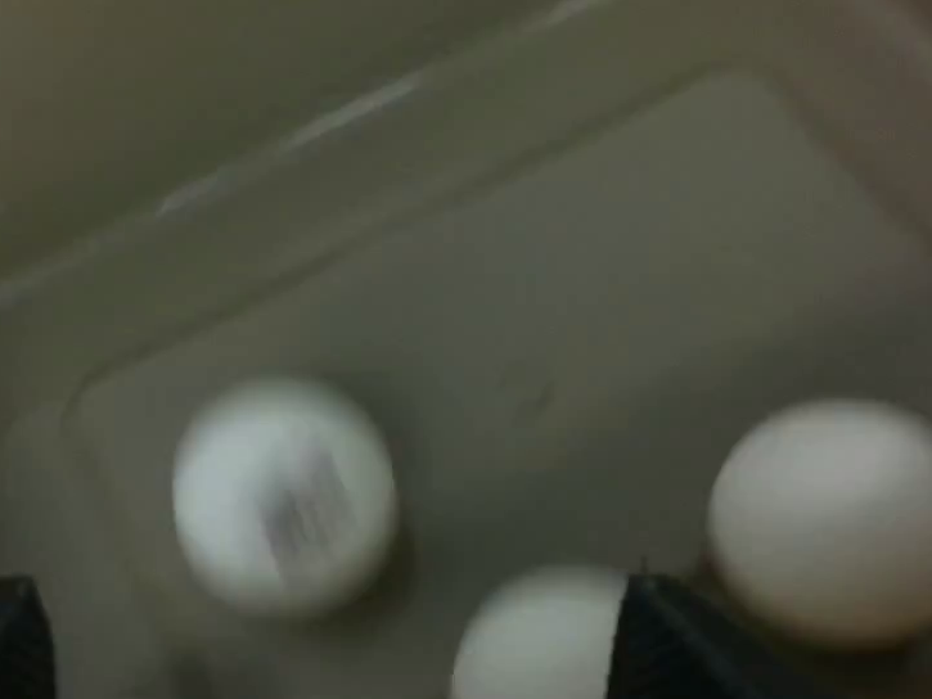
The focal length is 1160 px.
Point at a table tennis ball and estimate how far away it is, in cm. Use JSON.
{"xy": [845, 495], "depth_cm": 17.9}
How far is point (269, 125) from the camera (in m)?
0.24
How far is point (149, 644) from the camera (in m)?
0.21
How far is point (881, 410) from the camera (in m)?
0.20
